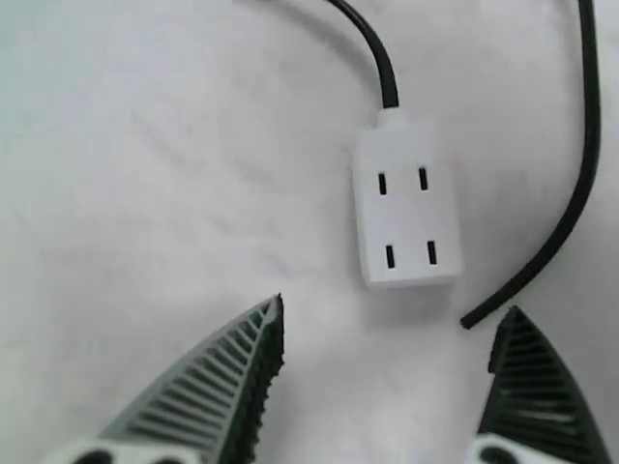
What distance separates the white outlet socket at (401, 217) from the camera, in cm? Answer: It's about 14.6 cm away.
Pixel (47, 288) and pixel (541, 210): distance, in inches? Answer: Estimated: 7.5 in.
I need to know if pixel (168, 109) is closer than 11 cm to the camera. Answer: no
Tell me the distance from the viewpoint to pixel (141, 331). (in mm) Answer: The depth is 172 mm.
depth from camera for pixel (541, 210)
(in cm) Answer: About 14.5 cm.
